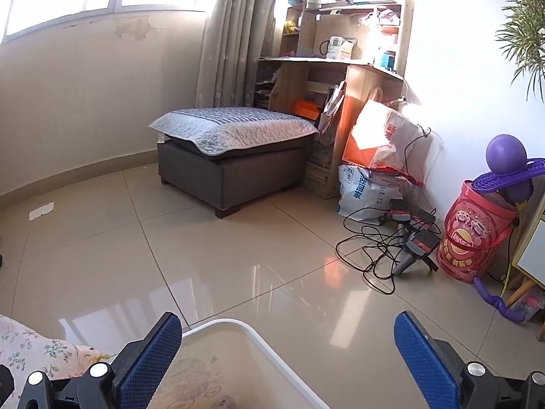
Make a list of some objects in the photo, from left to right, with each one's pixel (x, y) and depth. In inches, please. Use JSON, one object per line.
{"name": "floral cloth", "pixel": [217, 131], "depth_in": 33.1}
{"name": "gray storage ottoman", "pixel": [228, 180], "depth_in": 37.6}
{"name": "wooden desk", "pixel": [361, 77], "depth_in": 40.1}
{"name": "orange white bag", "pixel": [379, 138], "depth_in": 40.7}
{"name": "pink bucket", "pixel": [476, 224], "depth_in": 30.2}

